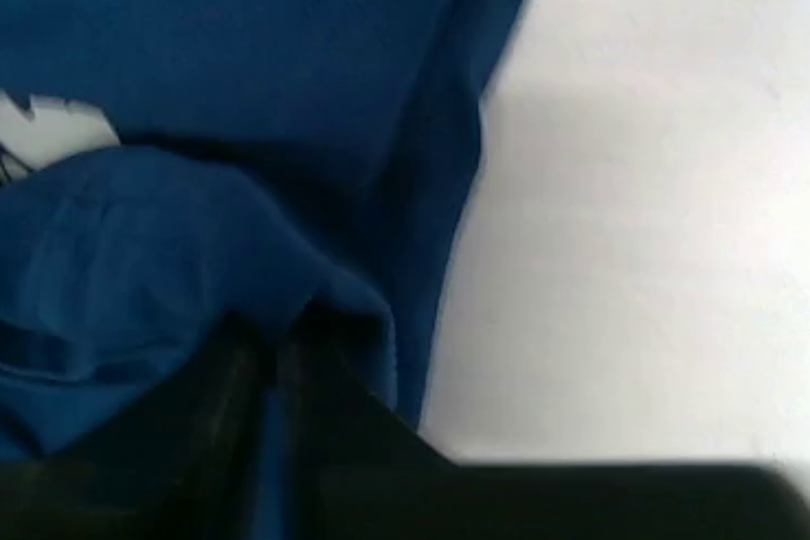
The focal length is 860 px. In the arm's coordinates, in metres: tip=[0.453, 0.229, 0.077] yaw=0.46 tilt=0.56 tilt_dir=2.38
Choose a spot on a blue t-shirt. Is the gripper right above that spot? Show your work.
Blue t-shirt: pixel (60, 18)
Going straight down, the gripper lands at: (326, 222)
Offset right in the image ≈ -0.060 m
Offset up in the image ≈ 0.042 m
Image right, in the arm's axes = (cos(yaw), sin(yaw)) = (cos(0.46), sin(0.46)) = (0.896, 0.444)
Image up, in the arm's axes = (-sin(yaw), cos(yaw)) = (-0.444, 0.896)
Move = offset right × image right + offset up × image up = -0.060 × (0.896, 0.444) + 0.042 × (-0.444, 0.896) = (-0.072, 0.011) m
New position = tip + move = (0.453, 0.229) + (-0.072, 0.011) = (0.381, 0.240) m
Length of the move = √((-0.072)² + 0.011²) = 0.073 m
Lined up (within 0.02 m)? 0.073 ≥ 0.02, so no
